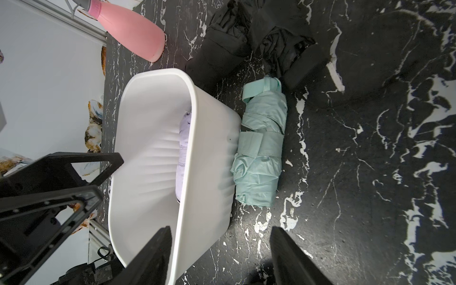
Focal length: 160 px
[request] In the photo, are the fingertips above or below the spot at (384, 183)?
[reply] Below.
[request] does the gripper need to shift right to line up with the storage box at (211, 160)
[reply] No.
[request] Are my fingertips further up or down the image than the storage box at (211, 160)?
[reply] Down.
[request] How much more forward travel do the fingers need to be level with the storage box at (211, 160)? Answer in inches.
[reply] 3.9 in.
